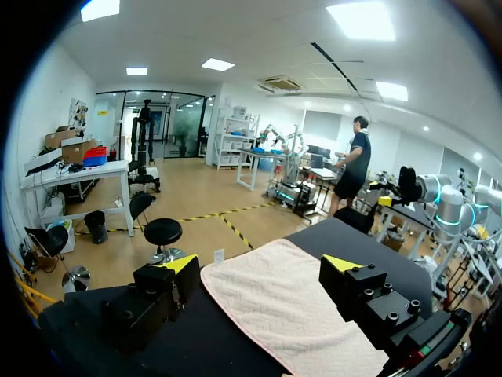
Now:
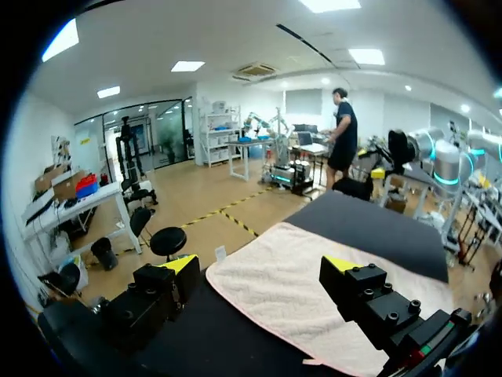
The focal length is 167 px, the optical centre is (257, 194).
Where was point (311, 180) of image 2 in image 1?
[314, 203]
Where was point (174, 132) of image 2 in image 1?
[190, 127]
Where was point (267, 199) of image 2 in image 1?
[267, 213]
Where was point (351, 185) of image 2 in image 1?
[353, 216]
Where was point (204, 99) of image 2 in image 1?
[226, 101]
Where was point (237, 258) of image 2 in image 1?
[234, 264]
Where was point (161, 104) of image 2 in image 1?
[183, 96]
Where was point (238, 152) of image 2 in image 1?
[248, 161]
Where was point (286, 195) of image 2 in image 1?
[287, 214]
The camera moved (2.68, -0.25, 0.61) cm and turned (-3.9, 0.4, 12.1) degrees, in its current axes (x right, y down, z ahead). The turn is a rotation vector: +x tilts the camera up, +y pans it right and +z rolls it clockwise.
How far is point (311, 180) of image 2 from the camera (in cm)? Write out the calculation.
In image 1: (314, 203)
Lens distortion: small
Without the rotation = (314, 203) rotated by (3.9, -0.4, -12.1) degrees = (312, 180)
Parallax in x = 312 − 311 = 1 px, too small to triangulate
Depth by eye ≈ 266.2 cm
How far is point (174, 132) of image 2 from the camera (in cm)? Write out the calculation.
In image 1: (190, 127)
Lens distortion: too large to triangulate
Depth by eye ≈ 388.4 cm
